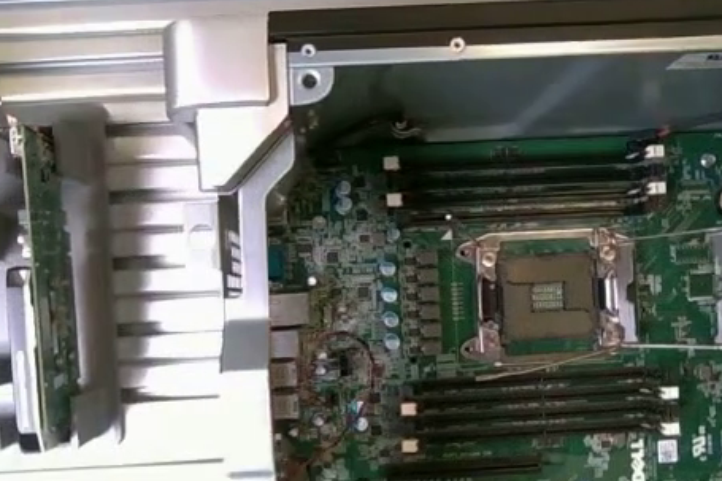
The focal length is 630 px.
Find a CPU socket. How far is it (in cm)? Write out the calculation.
Position in the image: (551, 288)
Edges: (477, 299), (627, 291)
Apparent span = √((627 − 477)² + (299 − 291)²) = 150 px
Physical span ≈ 8.5 cm
Depth = focal length × physical span / apparent span = 630 × 8.5 / 150 = 35.7 cm
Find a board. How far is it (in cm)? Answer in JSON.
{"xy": [340, 245], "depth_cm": 35.9}
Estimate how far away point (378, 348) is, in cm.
36.0
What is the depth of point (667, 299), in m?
0.361
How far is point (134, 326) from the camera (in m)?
0.374
